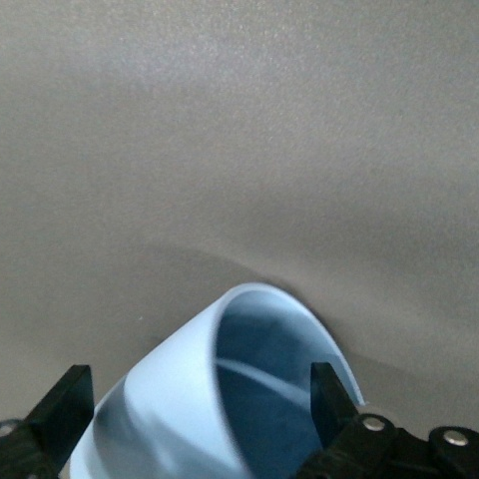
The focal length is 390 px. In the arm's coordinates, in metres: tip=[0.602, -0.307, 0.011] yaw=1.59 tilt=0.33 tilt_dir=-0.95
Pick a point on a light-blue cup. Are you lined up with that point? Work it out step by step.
Light-blue cup: pixel (175, 399)
Spot straight below the gripper: (211, 375)
Gap right in the picture ≈ 0.007 m (as if seen from straight overhead; perspective puts the point's pixel left of the landing spot)
Gap up in the picture ≈ 0.027 m (as if seen from straight overhead; perspective puts the point's pixel below the landing spot)
Picture right, in the arm's axes = (cos(yaw), sin(yaw)) = (cos(1.59), sin(1.59)) = (-0.019, 1.000)
Picture up, in the arm's axes = (-sin(yaw), cos(yaw)) = (-1.000, -0.019)
Move = gap right * picture right + gap up * picture up = 0.007 * (-0.019, 1.000) + 0.027 * (-1.000, -0.019) = (-0.027, 0.006) m
Goal = tip + move = (0.602, -0.307) + (-0.027, 0.006) = (0.575, -0.301) m
Distance to move = sqrt((-0.027)^2 + 0.006^2) = 0.028 m
Lined up (within 0.02 m)? 0.028 >= 0.02, so no
